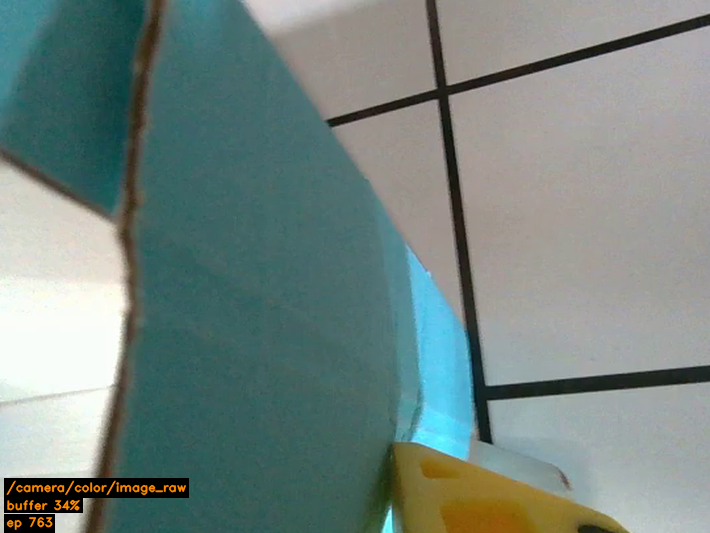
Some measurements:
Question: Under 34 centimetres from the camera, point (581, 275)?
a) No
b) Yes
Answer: b

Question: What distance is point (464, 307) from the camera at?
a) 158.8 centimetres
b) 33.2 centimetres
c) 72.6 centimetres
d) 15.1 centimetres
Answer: d

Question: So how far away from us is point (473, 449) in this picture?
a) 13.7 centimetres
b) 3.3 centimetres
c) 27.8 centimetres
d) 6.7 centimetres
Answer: a

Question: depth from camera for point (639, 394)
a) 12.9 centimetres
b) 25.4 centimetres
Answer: a

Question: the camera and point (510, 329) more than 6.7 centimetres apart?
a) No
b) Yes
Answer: b

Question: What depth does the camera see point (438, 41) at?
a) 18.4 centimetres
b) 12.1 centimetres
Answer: a

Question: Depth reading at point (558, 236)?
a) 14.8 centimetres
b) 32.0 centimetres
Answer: a

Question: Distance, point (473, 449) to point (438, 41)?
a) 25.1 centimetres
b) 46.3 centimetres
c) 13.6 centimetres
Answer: c

